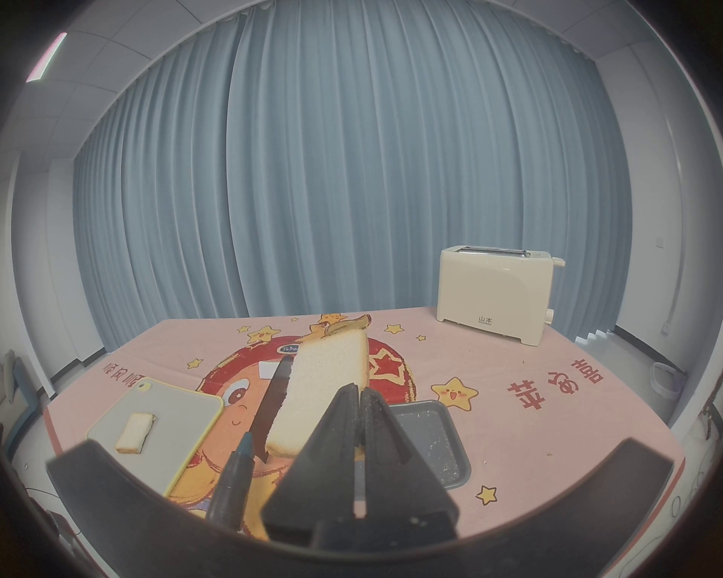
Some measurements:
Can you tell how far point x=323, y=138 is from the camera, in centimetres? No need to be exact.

80

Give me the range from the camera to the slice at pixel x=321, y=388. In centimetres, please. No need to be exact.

10

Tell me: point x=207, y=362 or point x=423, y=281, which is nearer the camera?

point x=207, y=362

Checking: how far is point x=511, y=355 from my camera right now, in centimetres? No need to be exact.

28

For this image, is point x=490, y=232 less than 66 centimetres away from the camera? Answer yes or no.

no

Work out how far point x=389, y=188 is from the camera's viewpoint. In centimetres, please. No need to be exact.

86

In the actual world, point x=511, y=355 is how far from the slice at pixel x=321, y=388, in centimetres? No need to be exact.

34

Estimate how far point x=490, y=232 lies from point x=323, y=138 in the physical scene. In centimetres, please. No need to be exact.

98

